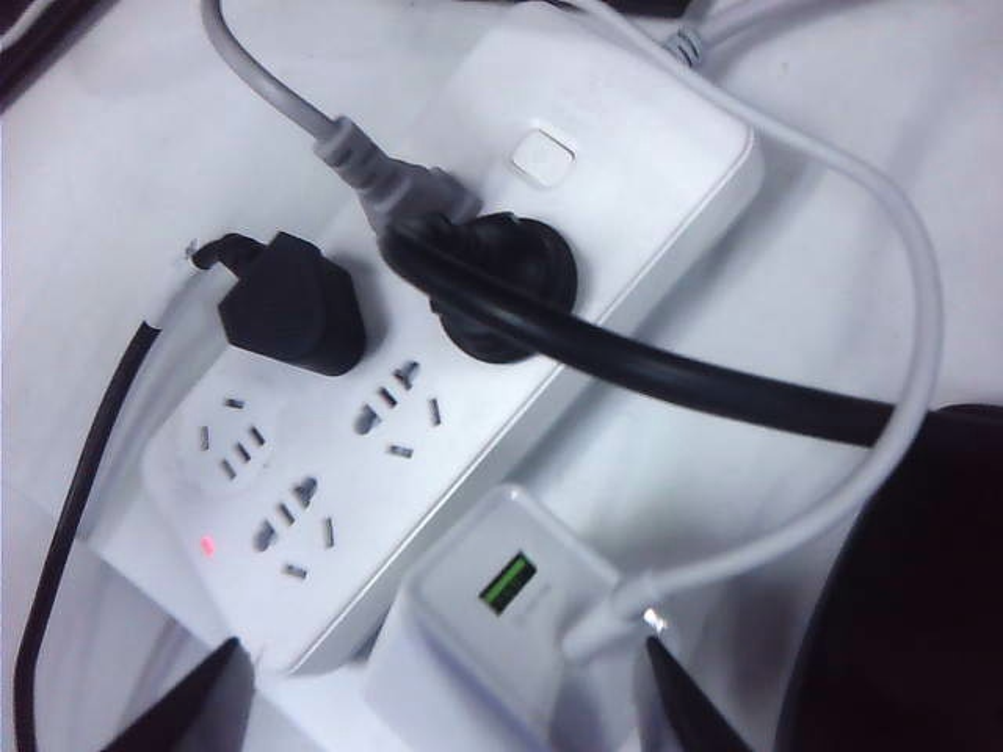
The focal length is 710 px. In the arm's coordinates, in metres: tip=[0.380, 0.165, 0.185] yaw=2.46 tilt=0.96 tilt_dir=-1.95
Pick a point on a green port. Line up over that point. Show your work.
Green port: at (506, 586)
Spot straight below the gripper: (525, 649)
Error right in the picture ~ -0.004 m
Error up in the picture ~ 0.010 m
Picture right, in the arm's axes = (cos(yaw), sin(yaw)) = (cos(2.46), sin(2.46)) = (-0.777, 0.630)
Picture up, in the arm's axes = (-sin(yaw), cos(yaw)) = (-0.630, -0.777)
Move = error right * picture right + error up * picture up = -0.004 * (-0.777, 0.630) + 0.010 * (-0.630, -0.777) = (-0.003, -0.010) m
Goal = tip + move = (0.380, 0.165) + (-0.003, -0.010) = (0.377, 0.155) m
Length of the move = sqrt((-0.003)**2 + (-0.010)**2) = 0.010 m
Lined up before the move (within 0.02 m)? 0.010 < 0.02, so yes
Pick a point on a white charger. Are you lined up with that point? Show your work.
White charger: at (467, 669)
Spot straight below the gripper: (525, 649)
Error right in the picture ~ -0.008 m
Error up in the picture ~ -0.004 m
Picture right, in the arm's axes = (cos(yaw), sin(yaw)) = (cos(2.46), sin(2.46)) = (-0.777, 0.630)
Picture up, in the arm's axes = (-sin(yaw), cos(yaw)) = (-0.630, -0.777)
Move = error right * picture right + error up * picture up = -0.008 * (-0.777, 0.630) + (-0.004) * (-0.630, -0.777) = (0.009, -0.002) m
Goal = tip + move = (0.380, 0.165) + (0.009, -0.002) = (0.389, 0.163) m
Length of the move = sqrt(0.009**2 + (-0.002)**2) = 0.009 m
Lined up (within 0.02 m)? 0.009 < 0.02, so yes
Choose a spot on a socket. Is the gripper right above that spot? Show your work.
Socket: at (572, 137)
Spot straight below the gripper: (525, 649)
Error right in the picture ~ -0.001 m
Error up in the picture ~ 0.128 m
Picture right, in the arm's axes = (cos(yaw), sin(yaw)) = (cos(2.46), sin(2.46)) = (-0.777, 0.630)
Picture up, in the arm's axes = (-sin(yaw), cos(yaw)) = (-0.630, -0.777)
Move = error right * picture right + error up * picture up = -0.001 * (-0.777, 0.630) + 0.128 * (-0.630, -0.777) = (-0.080, -0.100) m
Goal = tip + move = (0.380, 0.165) + (-0.080, -0.100) = (0.300, 0.065) m
Length of the move = sqrt((-0.080)**2 + (-0.100)**2) = 0.128 m
Lined up (within 0.02 m)? 0.128 >= 0.02, so no
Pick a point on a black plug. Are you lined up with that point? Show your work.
Black plug: at (290, 309)
Spot straight below the gripper: (525, 649)
Error right in the picture ~ -0.075 m
Error up in the picture ~ 0.082 m
Picture right, in the arm's axes = (cos(yaw), sin(yaw)) = (cos(2.46), sin(2.46)) = (-0.777, 0.630)
Picture up, in the arm's axes = (-sin(yaw), cos(yaw)) = (-0.630, -0.777)
Move = error right * picture right + error up * picture up = -0.075 * (-0.777, 0.630) + 0.082 * (-0.630, -0.777) = (0.007, -0.111) m
Goal = tip + move = (0.380, 0.165) + (0.007, -0.111) = (0.387, 0.054) m
Length of the move = sqrt(0.007**2 + (-0.111)**2) = 0.111 m
Lined up (within 0.02 m)? 0.111 >= 0.02, so no
